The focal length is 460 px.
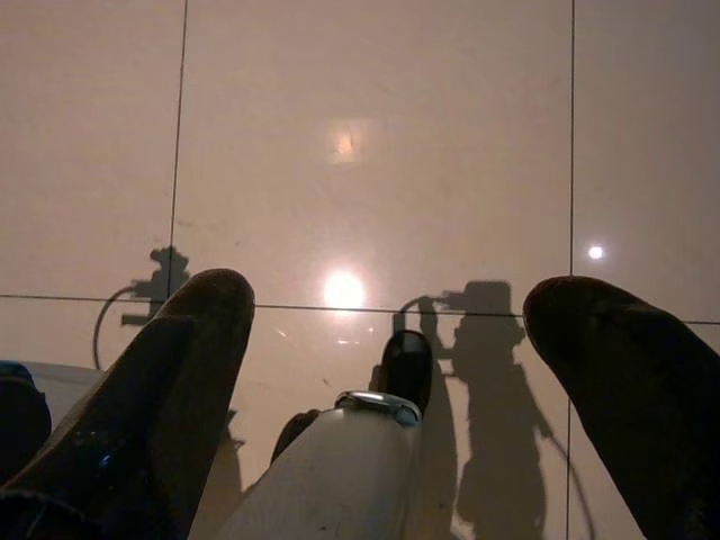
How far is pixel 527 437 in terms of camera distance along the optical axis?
60.1 cm

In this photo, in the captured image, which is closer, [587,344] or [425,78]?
[587,344]

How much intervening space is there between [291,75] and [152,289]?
1.238 ft

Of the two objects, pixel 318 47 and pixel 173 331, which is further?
pixel 318 47

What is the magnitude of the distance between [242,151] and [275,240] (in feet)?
0.47

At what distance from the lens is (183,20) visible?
2.188 ft

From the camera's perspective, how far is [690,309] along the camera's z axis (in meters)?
0.58

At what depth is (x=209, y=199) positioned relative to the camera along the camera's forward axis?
667 mm

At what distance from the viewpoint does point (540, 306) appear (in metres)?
0.10

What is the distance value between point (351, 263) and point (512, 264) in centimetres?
22.4

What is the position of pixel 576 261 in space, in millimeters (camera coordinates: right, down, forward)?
(290, -6, 594)

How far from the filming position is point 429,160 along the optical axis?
0.64 meters

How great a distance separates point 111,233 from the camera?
2.220ft

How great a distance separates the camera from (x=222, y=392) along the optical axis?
81 mm

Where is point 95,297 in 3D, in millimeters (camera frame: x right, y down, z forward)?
(-392, 47, 672)

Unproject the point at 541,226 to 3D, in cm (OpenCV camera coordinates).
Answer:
(25.4, -5.4, 61.8)

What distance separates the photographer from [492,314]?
0.62 metres

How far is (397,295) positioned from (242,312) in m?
0.55

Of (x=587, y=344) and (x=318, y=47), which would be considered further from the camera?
(x=318, y=47)

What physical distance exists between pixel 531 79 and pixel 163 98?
0.54 meters

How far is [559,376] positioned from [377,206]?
0.56 m
